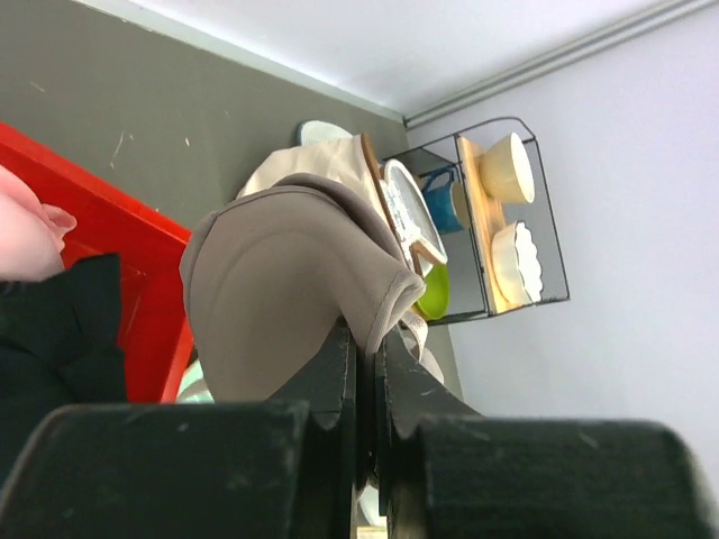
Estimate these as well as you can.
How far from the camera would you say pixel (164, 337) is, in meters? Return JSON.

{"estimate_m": 0.346}

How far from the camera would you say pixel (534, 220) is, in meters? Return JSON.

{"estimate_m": 0.848}

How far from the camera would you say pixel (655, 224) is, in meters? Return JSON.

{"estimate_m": 0.739}

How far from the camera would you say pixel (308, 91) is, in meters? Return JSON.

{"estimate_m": 0.667}

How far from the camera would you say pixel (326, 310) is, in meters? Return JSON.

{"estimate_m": 0.127}

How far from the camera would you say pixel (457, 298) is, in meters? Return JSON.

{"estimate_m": 0.858}

